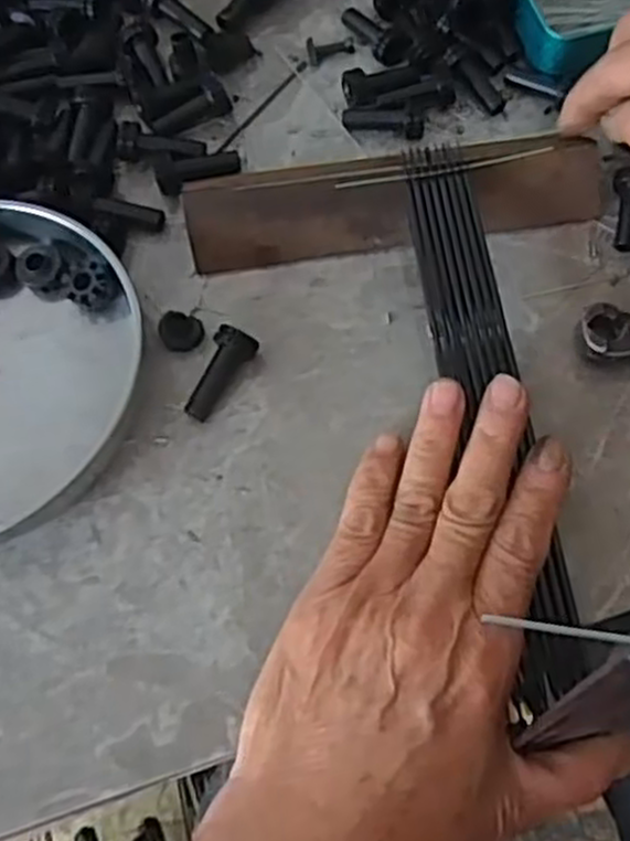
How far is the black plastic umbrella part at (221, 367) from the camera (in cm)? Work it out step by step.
Edges: (242, 330), (196, 421)
Actual span ≈ 4.1 cm
Span in pixels = sqrt((242 - 196)^2 + (421 - 330)^2) = 102 px
Focal length ≈ 840 px
Distance = focal length * actual span / span in pixels = 840 * 4.1 / 102 = 33.8 cm
